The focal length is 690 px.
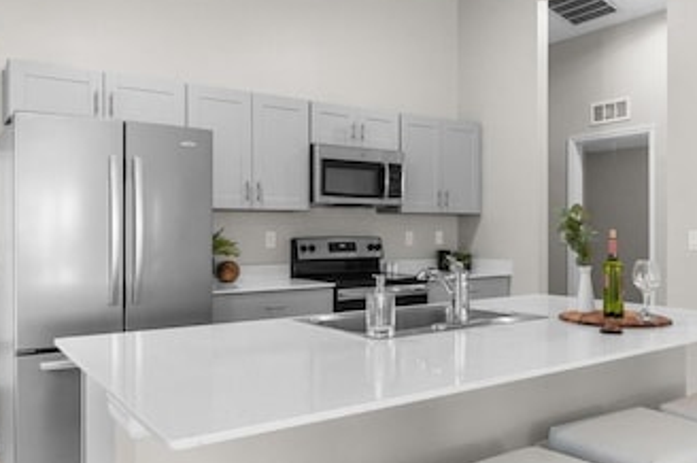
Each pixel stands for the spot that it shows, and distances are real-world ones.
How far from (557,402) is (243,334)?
1024 mm

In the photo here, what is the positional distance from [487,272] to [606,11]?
2299 mm

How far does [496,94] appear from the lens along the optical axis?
16.7 feet

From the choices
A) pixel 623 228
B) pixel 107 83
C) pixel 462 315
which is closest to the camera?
pixel 462 315

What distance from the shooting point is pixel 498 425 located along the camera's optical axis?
2.00m

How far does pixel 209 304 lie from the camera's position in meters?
3.55

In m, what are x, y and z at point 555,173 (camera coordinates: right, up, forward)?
(1.88, 0.53, 6.06)

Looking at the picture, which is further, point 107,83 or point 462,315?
point 107,83

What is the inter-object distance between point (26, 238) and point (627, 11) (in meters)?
4.60

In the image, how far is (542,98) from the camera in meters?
4.74

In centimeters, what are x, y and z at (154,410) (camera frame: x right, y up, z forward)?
(-33, -31, 122)

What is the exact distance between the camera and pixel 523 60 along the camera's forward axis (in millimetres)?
4834

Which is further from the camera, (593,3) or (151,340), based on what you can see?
(593,3)

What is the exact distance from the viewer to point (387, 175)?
184 inches

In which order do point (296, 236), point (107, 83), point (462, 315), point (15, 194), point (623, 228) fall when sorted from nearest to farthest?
point (462, 315), point (15, 194), point (107, 83), point (296, 236), point (623, 228)

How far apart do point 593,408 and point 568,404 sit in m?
0.14

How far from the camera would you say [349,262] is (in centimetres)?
480

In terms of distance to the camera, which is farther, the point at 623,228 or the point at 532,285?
the point at 623,228

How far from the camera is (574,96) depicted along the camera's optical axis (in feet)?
19.5

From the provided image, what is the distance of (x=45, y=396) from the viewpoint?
10.5ft

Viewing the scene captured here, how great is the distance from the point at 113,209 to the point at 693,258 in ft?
10.1

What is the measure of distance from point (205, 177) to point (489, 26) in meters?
2.74

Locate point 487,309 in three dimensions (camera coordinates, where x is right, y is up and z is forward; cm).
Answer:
(53, -29, 255)
